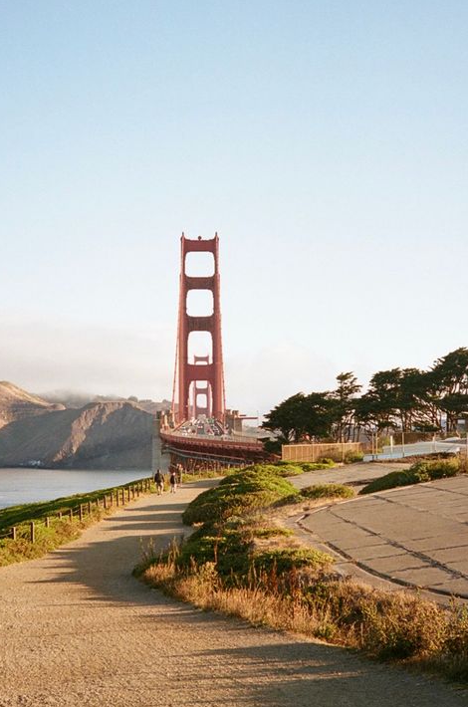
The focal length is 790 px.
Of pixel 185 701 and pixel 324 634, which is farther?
pixel 324 634

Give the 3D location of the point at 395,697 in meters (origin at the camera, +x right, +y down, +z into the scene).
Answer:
(1.17, 2.50, 5.61)

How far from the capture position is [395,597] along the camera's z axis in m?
7.93

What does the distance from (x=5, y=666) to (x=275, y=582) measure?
12.4 feet

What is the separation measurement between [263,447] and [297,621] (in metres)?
41.6

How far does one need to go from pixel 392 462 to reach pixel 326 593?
62.6 feet

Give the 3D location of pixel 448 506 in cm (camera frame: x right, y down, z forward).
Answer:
(371, 266, 1352)

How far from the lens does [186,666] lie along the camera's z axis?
6.75 metres

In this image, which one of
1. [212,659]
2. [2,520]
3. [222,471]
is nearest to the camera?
[212,659]

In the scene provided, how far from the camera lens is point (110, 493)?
3604cm

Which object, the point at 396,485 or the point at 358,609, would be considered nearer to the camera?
the point at 358,609

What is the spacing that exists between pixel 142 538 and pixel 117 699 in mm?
13241

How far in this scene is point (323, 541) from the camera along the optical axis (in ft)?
39.8

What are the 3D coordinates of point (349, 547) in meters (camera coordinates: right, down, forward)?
(1.67, 2.82, 11.33)

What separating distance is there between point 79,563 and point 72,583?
251 cm

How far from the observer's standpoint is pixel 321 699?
562 cm

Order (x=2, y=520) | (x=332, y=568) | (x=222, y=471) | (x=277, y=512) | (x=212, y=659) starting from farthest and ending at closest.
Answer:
1. (x=222, y=471)
2. (x=2, y=520)
3. (x=277, y=512)
4. (x=332, y=568)
5. (x=212, y=659)

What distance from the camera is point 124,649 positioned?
7.54 m

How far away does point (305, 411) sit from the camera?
61129 millimetres

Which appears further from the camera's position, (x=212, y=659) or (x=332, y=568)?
(x=332, y=568)

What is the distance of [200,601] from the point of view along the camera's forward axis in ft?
32.8

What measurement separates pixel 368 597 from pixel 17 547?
11.0 m

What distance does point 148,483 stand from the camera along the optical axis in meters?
40.5
